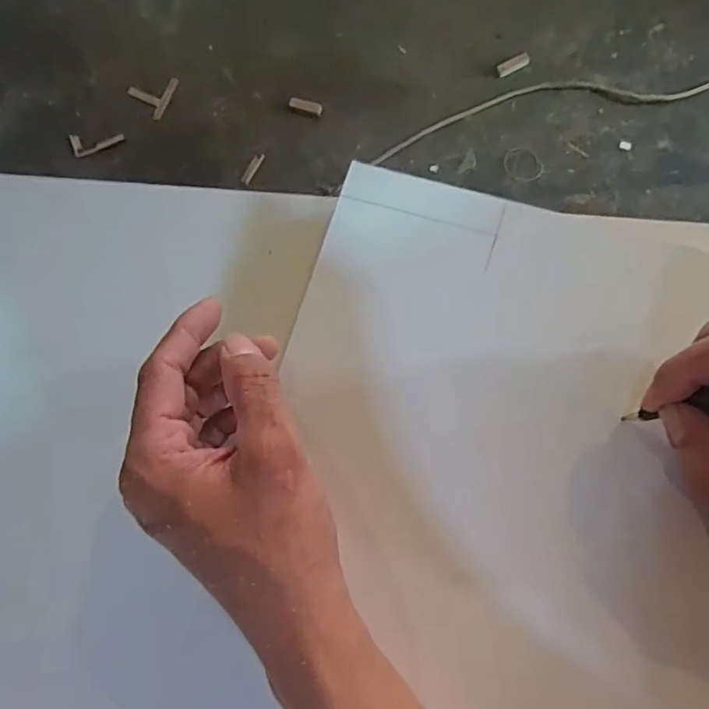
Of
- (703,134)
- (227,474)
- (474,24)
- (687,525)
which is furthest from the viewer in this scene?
(474,24)

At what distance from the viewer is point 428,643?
9.75 inches

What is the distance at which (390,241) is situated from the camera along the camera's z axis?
0.914 feet

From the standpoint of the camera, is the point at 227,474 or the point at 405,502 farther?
the point at 405,502

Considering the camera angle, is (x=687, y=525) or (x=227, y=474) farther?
(x=687, y=525)

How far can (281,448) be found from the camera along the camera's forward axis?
210 millimetres

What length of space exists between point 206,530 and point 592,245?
0.216m

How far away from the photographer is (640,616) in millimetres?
240

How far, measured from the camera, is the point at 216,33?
4.091 ft

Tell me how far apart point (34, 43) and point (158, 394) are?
133.8 cm

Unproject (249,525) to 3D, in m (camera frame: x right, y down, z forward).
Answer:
(-0.038, 0.063, 0.201)

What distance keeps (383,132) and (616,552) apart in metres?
1.103

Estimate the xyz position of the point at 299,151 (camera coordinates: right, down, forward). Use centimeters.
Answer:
(-12.0, -44.2, 119.8)

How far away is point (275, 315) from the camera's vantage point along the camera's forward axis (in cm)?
30.6

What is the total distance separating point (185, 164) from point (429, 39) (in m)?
0.606

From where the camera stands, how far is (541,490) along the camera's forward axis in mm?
258

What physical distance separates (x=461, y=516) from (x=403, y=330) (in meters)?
0.094

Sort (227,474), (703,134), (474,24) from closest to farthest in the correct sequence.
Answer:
1. (227,474)
2. (703,134)
3. (474,24)

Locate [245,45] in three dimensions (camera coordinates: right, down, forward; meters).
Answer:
(-0.248, -0.705, 1.255)

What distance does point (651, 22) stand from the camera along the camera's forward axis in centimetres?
120.1

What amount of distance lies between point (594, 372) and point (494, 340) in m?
0.048

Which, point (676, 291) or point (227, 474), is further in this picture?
point (676, 291)

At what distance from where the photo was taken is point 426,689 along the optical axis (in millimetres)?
242
